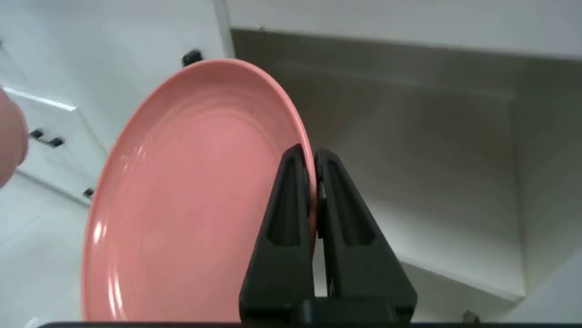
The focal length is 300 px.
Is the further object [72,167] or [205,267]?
[72,167]

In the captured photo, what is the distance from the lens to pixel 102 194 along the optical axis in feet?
0.617

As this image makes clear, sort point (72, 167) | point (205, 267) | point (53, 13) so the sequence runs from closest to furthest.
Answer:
point (205, 267) → point (53, 13) → point (72, 167)

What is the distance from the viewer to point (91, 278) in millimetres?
177

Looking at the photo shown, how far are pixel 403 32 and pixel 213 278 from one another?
0.702 feet

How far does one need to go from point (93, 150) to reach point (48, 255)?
0.593 m

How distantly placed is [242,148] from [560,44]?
8.33 inches

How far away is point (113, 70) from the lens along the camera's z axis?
41.1cm

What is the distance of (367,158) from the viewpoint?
0.550 m

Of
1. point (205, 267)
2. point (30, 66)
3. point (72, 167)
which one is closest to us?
point (205, 267)

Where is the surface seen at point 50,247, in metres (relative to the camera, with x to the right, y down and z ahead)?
(-0.800, 0.272, 0.990)

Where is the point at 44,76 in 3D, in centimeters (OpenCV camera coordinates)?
(-44.4, -16.3, 53.3)

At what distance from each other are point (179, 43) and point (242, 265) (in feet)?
0.897

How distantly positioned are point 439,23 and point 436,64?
0.543 m

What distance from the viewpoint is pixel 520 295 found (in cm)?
36.1

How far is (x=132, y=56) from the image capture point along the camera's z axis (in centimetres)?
37.2

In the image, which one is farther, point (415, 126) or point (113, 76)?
point (415, 126)

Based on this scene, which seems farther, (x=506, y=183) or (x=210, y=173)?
(x=506, y=183)

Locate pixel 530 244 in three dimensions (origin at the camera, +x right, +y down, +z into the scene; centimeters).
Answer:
(31.3, 10.1, 37.6)

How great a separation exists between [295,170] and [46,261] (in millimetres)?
1193

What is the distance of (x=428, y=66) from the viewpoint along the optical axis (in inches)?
26.94

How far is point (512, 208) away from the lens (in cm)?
43.3

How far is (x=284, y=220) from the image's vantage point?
0.289ft
